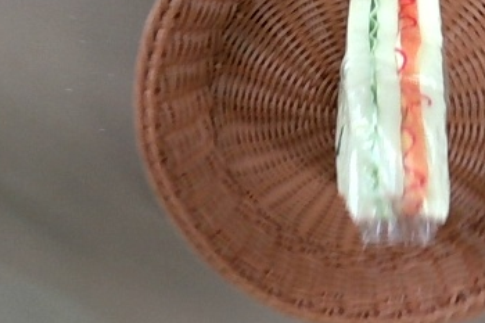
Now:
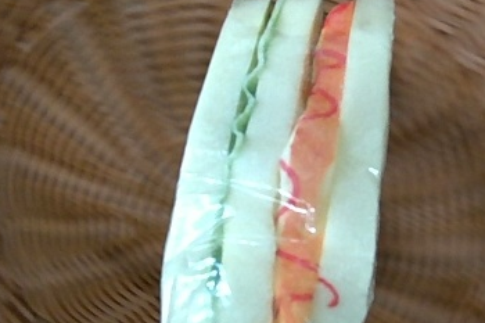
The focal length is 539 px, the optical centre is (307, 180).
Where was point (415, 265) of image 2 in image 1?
[483, 131]
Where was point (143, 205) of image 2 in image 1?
[312, 109]
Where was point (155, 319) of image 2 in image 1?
[319, 182]
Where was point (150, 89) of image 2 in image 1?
[318, 35]
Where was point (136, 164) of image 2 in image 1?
[308, 82]
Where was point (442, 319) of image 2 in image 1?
out of view
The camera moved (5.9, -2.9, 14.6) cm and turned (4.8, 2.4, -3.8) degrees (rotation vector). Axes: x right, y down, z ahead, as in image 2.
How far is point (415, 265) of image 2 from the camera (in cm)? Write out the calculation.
In image 1: (483, 131)
Lens distortion: small
With the camera's turn undone = (483, 131) rotated by (-4.8, -2.4, 3.8) degrees = (459, 187)
Parallax in y = 187 − 265 = -78 px
Pixels from centre = 187 − 180 = 7 px
Depth = (focal length × move down − pixels from centre × move ahead) ÷ parallax = (539 × (-2.9) − 7 × 14.6) ÷ (-78) = (-1563.1 − 102.2) ÷ (-78) = -1665.3 ÷ (-78) = 21.3 cm
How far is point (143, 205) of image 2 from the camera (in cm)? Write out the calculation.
In image 1: (312, 109)
Lens distortion: small
With the camera's turn undone = (312, 109) rotated by (-4.8, -2.4, 3.8) degrees = (293, 154)
Parallax in x = 293 − 143 = 150 px
Pixels from centre = 293 − 307 = -14 px
Depth = (focal length × move right − pixels from centre × move ahead) ÷ parallax = (539 × 5.9 − (-14) × 14.6) ÷ 150 = (3180.1 − (-204.4)) ÷ 150 = 3384.5 ÷ 150 = 22.6 cm
